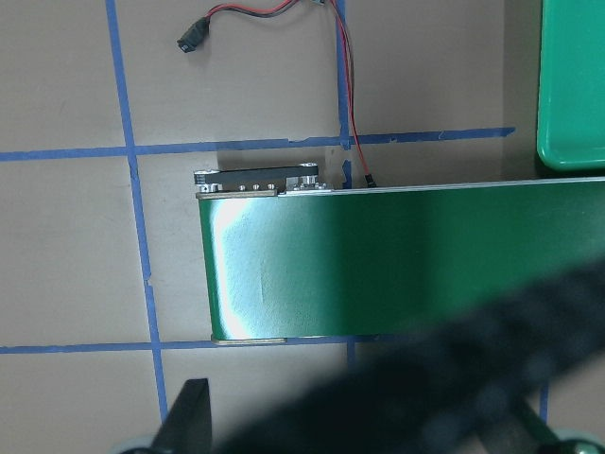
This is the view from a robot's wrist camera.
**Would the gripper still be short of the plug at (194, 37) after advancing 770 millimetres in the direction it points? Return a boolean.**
False

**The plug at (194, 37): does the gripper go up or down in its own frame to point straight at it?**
up

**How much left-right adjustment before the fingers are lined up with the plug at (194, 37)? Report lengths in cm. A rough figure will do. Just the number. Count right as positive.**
-13

